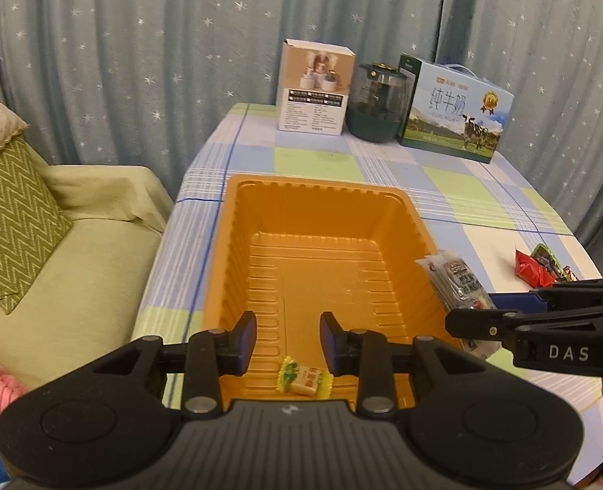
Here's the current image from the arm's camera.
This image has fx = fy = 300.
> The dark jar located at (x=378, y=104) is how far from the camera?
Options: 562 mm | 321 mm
562 mm
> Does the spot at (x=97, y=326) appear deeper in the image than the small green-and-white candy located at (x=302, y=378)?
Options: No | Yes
Yes
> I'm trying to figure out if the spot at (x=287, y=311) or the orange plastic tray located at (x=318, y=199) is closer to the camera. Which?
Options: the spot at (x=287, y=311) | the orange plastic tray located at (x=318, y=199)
the spot at (x=287, y=311)
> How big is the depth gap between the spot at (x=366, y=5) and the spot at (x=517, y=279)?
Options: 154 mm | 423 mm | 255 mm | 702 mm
255 mm
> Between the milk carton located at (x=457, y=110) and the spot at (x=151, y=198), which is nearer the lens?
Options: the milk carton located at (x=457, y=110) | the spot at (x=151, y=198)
the milk carton located at (x=457, y=110)
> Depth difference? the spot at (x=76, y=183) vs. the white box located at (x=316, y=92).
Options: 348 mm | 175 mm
175 mm
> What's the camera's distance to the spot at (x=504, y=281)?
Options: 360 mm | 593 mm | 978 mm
360 mm
